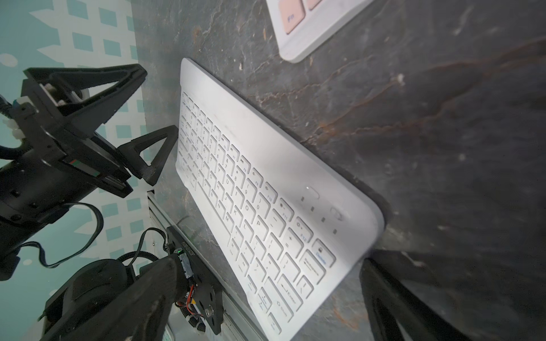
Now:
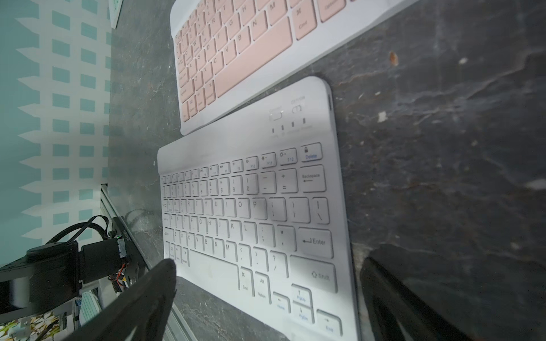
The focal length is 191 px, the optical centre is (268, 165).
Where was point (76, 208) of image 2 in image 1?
[127, 220]
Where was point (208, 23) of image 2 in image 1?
out of view
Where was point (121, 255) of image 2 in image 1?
[187, 274]
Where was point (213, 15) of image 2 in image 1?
out of view
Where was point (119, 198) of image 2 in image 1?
[170, 203]
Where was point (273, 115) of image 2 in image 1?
moved
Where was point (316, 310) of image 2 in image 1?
out of view
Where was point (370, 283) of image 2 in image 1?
on the gripper
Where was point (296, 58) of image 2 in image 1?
out of view
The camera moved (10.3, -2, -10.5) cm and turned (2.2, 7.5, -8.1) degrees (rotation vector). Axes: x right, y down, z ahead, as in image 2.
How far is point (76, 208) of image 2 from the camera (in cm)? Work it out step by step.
Match in image 1: (127, 220)
Lens distortion: small
With the camera's turn undone = (127, 220) rotated by (-2.2, -7.5, 8.1) degrees = (74, 210)
Shift in x = 74 - 76 = -2 px, too small to triangulate
Depth ~ 56.1 cm
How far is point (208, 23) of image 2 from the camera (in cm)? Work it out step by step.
Match in image 1: out of view, so can't triangulate
Depth ~ 18.7 cm
